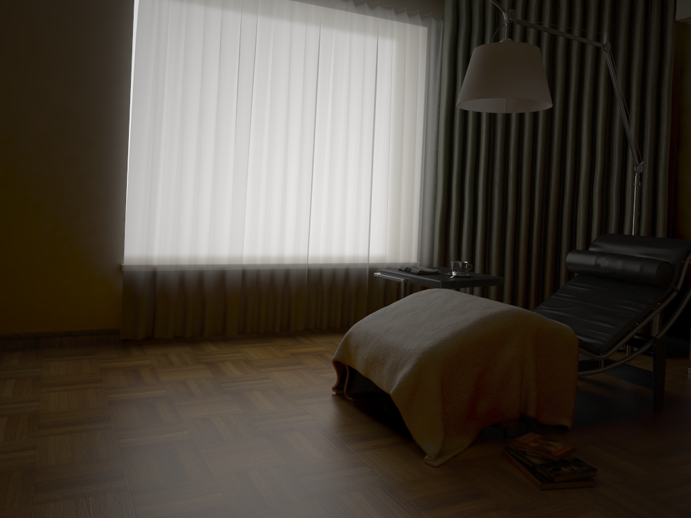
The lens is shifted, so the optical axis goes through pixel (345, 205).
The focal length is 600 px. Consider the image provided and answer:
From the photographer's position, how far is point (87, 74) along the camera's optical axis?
136 inches

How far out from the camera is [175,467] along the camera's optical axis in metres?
2.00

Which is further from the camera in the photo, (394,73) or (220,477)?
(394,73)

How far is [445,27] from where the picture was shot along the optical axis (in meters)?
4.36

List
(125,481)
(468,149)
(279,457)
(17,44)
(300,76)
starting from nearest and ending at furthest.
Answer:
1. (125,481)
2. (279,457)
3. (17,44)
4. (300,76)
5. (468,149)

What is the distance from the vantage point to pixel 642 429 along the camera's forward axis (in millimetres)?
2551

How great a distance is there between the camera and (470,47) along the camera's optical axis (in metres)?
4.32

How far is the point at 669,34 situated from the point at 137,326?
12.5 feet

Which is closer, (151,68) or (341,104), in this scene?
(151,68)

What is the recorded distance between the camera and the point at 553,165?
13.5 ft

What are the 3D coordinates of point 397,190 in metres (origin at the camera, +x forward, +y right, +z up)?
(4.28, 0.37, 0.11)

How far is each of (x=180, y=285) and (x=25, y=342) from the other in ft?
2.90

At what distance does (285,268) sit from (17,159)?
66.9 inches

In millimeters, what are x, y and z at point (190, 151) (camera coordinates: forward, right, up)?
(3655, -950, 331)

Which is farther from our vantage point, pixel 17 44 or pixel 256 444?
pixel 17 44

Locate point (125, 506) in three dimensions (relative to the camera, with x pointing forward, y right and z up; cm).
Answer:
(174, -64, -88)

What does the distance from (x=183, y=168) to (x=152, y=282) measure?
709 millimetres

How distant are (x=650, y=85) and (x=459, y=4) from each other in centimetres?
141

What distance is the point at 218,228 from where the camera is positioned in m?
3.73

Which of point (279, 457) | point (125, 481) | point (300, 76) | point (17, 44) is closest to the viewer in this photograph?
point (125, 481)

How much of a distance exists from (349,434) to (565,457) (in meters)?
0.80

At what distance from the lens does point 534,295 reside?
4.15 meters

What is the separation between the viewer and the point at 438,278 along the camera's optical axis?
322 centimetres
